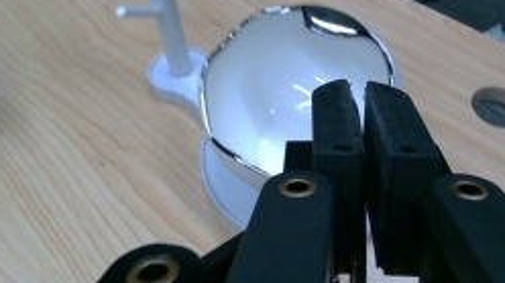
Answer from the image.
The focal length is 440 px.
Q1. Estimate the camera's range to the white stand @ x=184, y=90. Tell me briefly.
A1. 15.2 inches or so.

